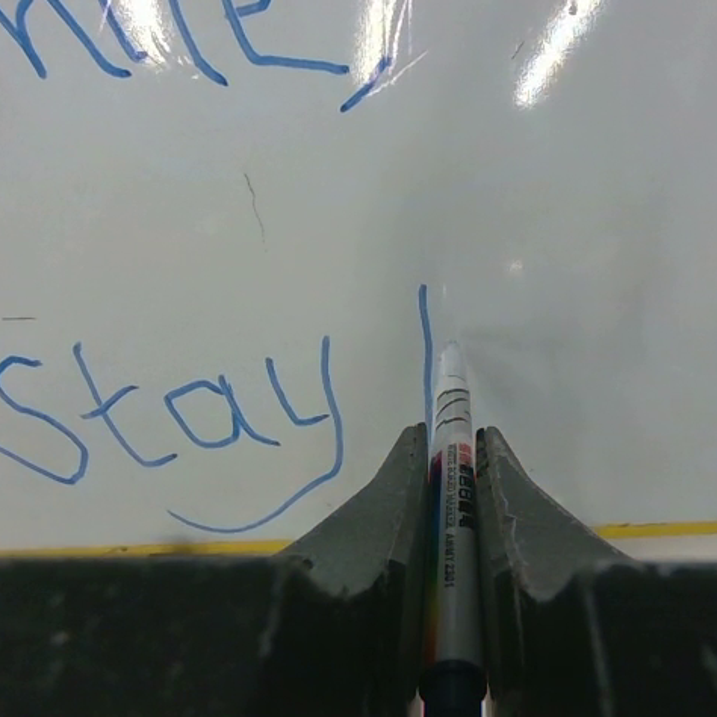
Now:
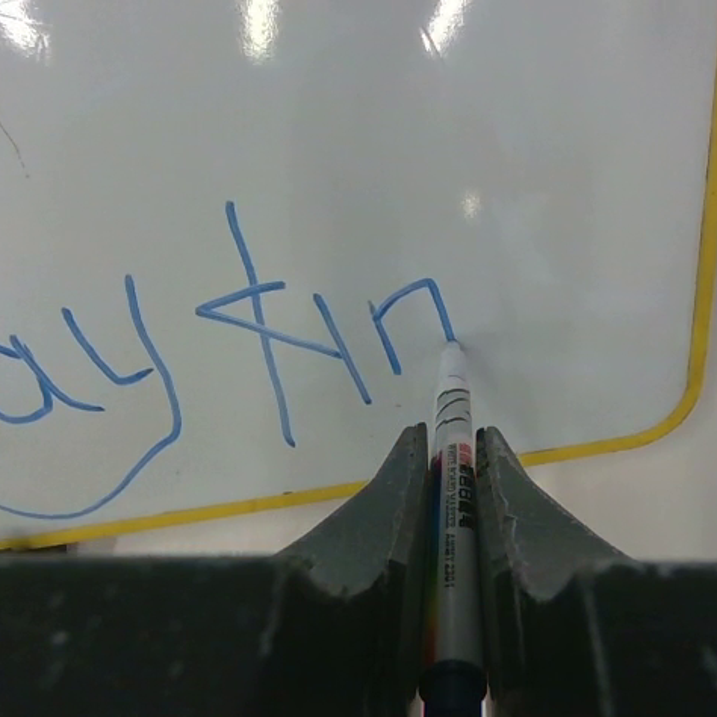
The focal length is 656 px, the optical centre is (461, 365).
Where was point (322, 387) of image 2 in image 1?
hidden
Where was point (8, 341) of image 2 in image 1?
[216, 379]
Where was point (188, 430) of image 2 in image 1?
[346, 470]
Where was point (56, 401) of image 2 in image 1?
[243, 433]
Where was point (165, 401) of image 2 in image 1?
[332, 443]
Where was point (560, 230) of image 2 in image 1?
[701, 332]
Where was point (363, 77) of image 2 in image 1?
[554, 195]
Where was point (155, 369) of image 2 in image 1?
[330, 416]
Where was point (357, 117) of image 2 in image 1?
[543, 225]
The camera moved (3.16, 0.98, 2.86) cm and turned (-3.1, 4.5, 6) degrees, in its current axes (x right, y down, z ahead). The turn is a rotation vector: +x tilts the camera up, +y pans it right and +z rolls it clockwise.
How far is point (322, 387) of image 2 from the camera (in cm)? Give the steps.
Same point in image 1: hidden, so can't triangulate
Depth ~ 21.5 cm
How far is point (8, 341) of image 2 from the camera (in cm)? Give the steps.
Same point in image 1: (216, 379)
Lens distortion: small
With the camera's turn undone = (216, 379) rotated by (3.1, -4.5, -6) degrees = (157, 373)
Disparity in x = 157 - 8 = 149 px
Pixels from centre = 157 - 461 = -304 px
Depth = (focal length * move right - pixels from centre * move ahead) / disparity = (656 * 3.16 - (-304) * 2.86) / 149 = (2072.96 - (-869.44)) / 149 = 2942.4 / 149 = 19.7 cm
